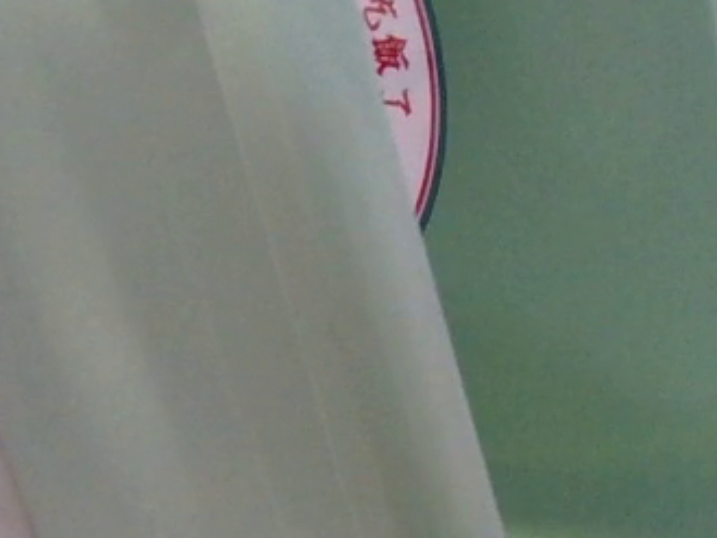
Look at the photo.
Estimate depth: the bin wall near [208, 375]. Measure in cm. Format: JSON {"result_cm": 13.2}
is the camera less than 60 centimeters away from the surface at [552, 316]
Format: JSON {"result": true}
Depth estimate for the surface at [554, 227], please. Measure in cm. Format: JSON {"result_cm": 34.4}
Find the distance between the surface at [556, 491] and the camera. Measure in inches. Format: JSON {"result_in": 14.4}
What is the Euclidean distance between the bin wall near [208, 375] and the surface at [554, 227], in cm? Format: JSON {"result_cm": 23.6}
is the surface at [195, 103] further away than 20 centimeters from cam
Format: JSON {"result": false}
